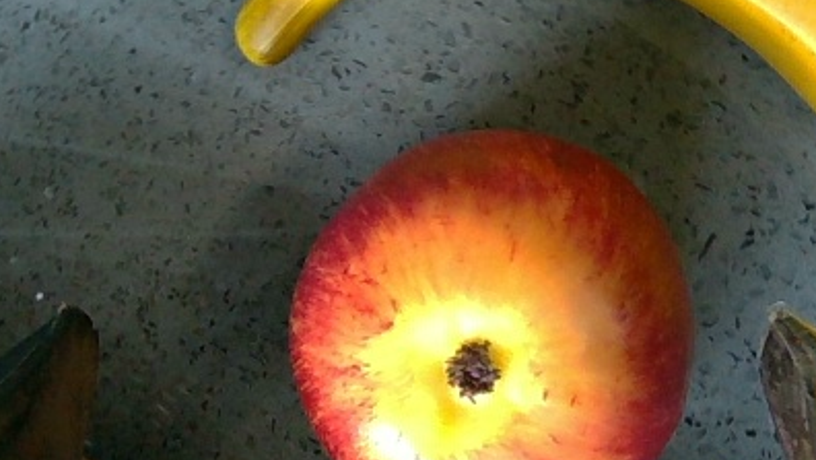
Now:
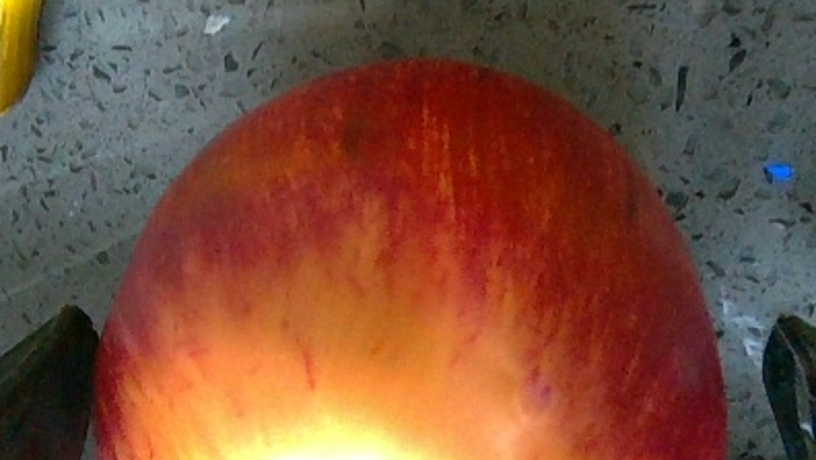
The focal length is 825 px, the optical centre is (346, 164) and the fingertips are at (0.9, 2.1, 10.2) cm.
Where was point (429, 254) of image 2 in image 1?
[590, 226]
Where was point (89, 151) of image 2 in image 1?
[300, 117]
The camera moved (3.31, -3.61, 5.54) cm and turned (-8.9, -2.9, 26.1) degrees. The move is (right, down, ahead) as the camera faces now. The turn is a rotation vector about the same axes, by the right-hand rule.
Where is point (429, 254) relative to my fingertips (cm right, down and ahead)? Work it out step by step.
Same point in image 1: (590, 226)
Lens distortion: small
Corrected for the turn = (590, 226) rotated by (8.9, 2.9, -26.1) degrees = (611, -25)
Disparity in y = -25 - 254 = -279 px
Pixels from centre = -25 - 164 = -189 px
Depth = (focal length · move down - pixels from centre · move ahead) / disparity = (825 · (-3.61) - (-189) · 5.54) / (-279) = (-2978.25 - (-1047.06)) / (-279) = -1931.19 / (-279) = 6.9 cm
Right of the camera = (x - centre x) · depth / focal length = (429 - 346) · 6.9 / 825 = 0.7 cm
Down from the camera = (y - centre y) · depth / focal length = (254 - 164) · 6.9 / 825 = 0.8 cm
Offset = (right, down, depth) - fingertips = (0.7, 0.8, 6.9) - (0.9, 2.1, 10.2) = (-0.2, -1.3, -3.3) cm
Would the fingertips close on that exact spot? no
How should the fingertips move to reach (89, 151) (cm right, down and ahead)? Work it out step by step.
Same point in image 1: (300, 117)
Lens distortion: small
Corrected for the turn = (300, 117) rotated by (8.9, 2.9, -26.1) degrees = (295, 7)
Disparity in x = 295 - 89 = 206 px
Pixels from centre = 295 - 346 = -51 px
Depth = (focal length · move right - pixels from centre · move ahead) / disparity = (825 · 3.31 - (-51) · 5.54) / 206 = (2730.75 - (-282.54)) / 206 = 3013.29 / 206 = 14.6 cm
Right of the camera = (x - centre x) · depth / focal length = (89 - 346) · 14.6 / 825 = -4.5 cm
Down from the camera = (y - centre y) · depth / focal length = (151 - 164) · 14.6 / 825 = -0.2 cm
Offset = (right, down, depth) - fingertips = (-4.5, -0.2, 14.6) - (0.9, 2.1, 10.2) = (-5.4, -2.3, 4.4) cm
Would the fingertips close on that exact spot? no
